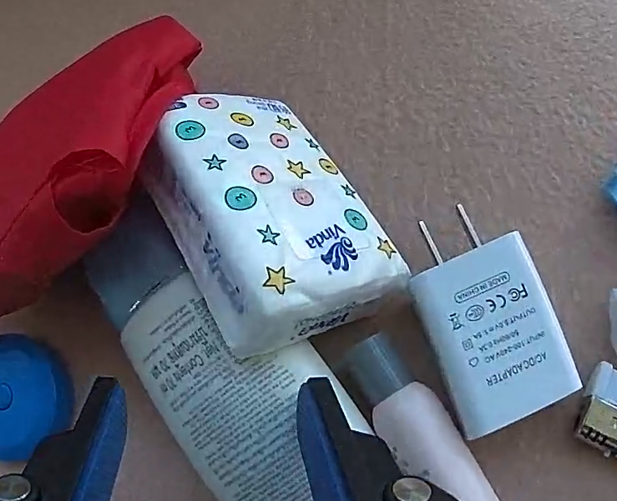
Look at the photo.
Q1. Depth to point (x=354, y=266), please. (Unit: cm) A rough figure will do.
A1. It's about 13 cm away.

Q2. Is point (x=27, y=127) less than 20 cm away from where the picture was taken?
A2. yes

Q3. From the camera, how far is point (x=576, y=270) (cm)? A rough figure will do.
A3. The camera is 15 cm from point (x=576, y=270).

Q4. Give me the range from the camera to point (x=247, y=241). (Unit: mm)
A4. I'd say 117 mm.

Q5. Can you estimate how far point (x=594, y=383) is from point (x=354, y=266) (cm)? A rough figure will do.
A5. Roughly 8 cm in a straight line.

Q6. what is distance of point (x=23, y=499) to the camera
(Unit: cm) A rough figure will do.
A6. 7 cm.

